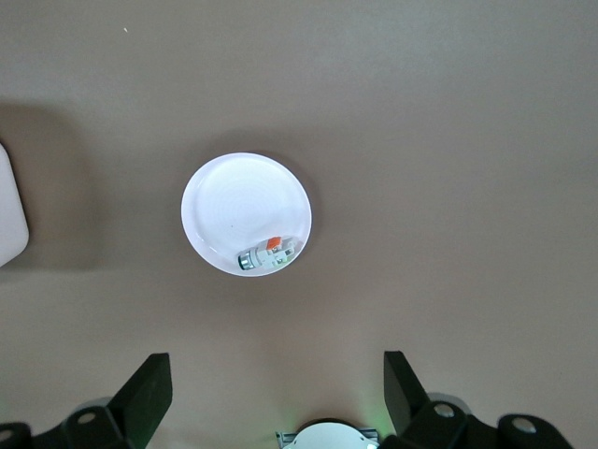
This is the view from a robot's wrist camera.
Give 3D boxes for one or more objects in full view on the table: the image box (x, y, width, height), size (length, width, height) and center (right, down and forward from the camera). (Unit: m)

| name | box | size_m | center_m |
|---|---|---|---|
| white plastic object | [238, 237, 59, 33] | [0.083, 0.034, 0.037] | [-0.045, 0.040, 0.526] |
| white round plate | [181, 152, 130, 125] | [0.176, 0.176, 0.016] | [-0.076, -0.013, 0.518] |

